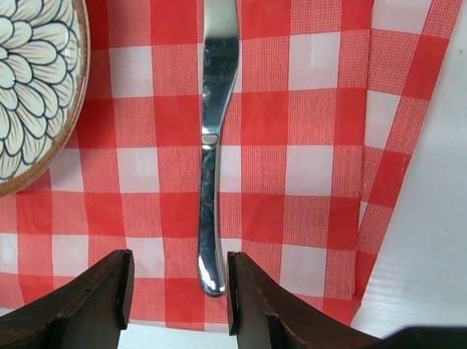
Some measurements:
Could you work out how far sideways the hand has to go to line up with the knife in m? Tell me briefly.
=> I'd say 0.021 m right.
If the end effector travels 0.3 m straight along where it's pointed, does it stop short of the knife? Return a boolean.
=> False
